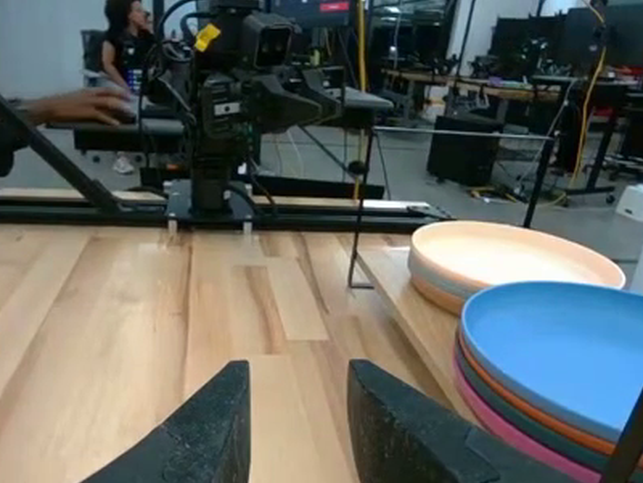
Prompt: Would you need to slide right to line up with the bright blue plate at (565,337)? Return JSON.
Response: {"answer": true}

